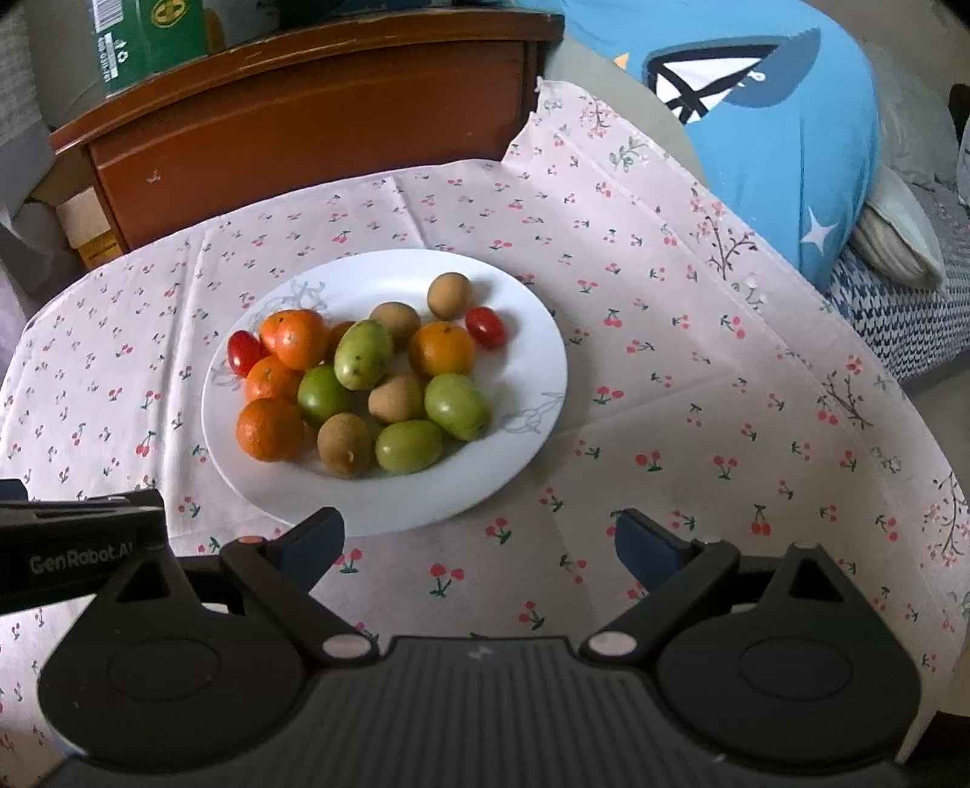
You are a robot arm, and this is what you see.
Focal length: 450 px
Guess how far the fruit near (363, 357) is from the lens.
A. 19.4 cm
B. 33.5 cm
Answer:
A
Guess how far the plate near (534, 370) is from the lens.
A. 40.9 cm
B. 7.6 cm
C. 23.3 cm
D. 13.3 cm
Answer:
C
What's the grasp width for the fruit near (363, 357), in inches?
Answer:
1.0 in
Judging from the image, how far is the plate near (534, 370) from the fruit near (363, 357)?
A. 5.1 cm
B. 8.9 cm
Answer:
B
